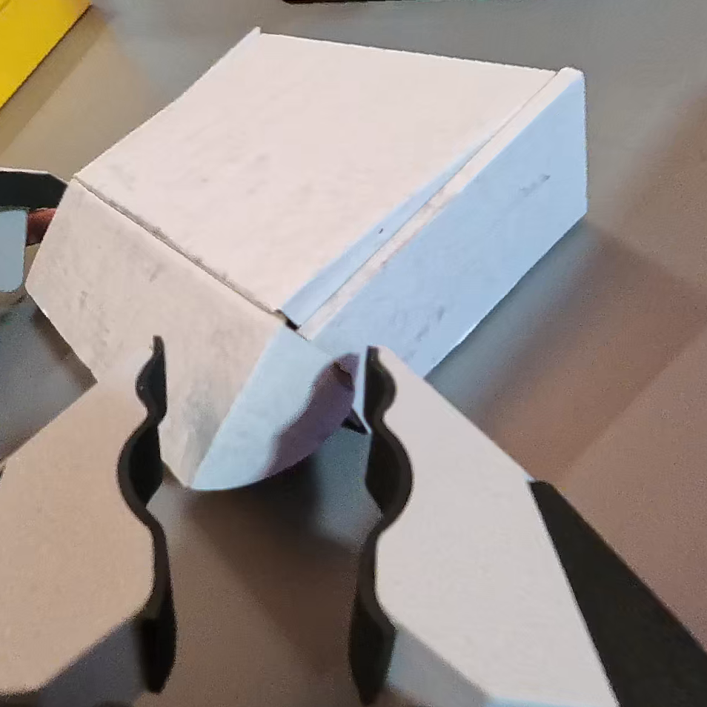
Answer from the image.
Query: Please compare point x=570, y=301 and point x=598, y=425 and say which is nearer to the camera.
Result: Point x=598, y=425.
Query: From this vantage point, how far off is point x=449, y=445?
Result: 4.0 in.
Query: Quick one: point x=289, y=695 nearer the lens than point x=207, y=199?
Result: Yep.
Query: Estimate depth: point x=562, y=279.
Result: 8.1 in.
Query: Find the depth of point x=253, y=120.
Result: 8.4 in.
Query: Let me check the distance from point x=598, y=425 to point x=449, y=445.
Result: 3.4 in.
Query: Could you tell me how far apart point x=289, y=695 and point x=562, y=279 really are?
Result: 5.9 in.
